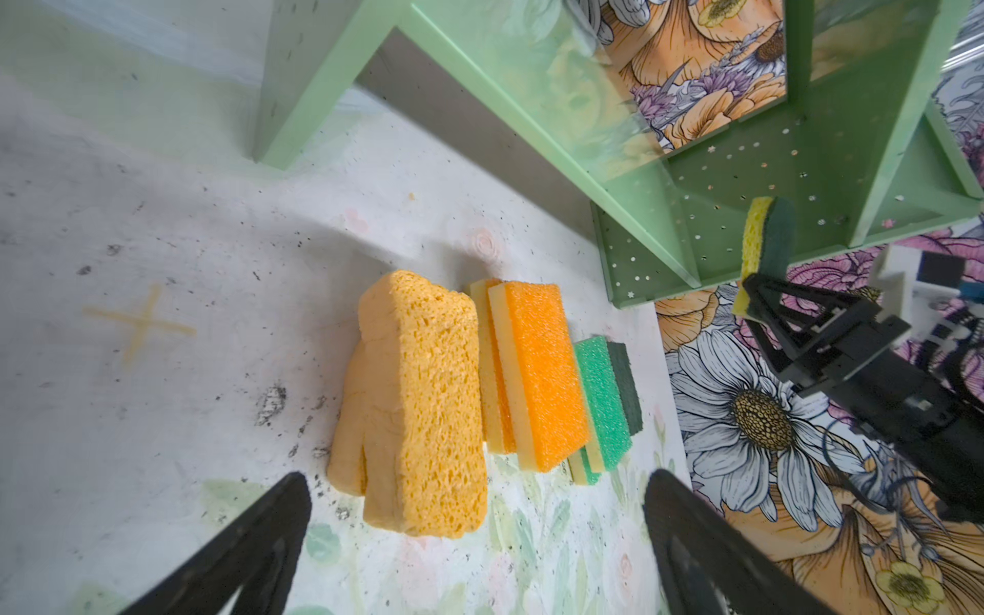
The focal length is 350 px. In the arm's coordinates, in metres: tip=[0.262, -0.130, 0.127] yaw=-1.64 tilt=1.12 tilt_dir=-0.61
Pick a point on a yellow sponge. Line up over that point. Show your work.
Yellow sponge: at (415, 368)
Where the gripper would land: (296, 483)
Error right in the image ≈ 0.018 m
Error up in the image ≈ 0.045 m
Image right, in the arm's axes = (cos(yaw), sin(yaw)) = (cos(-1.64), sin(-1.64)) = (-0.069, -0.998)
Image up, in the arm's axes = (-sin(yaw), cos(yaw)) = (0.998, -0.069)
Move = error right × image right + error up × image up = 0.018 × (-0.069, -0.998) + 0.045 × (0.998, -0.069) = (0.044, -0.021) m
Goal = tip + move = (0.262, -0.130) + (0.044, -0.021) = (0.306, -0.151) m
Length of the move = √(0.044² + (-0.021)²) = 0.049 m
Lined up before the move (within 0.02 m)? 0.049 ≥ 0.02, so no
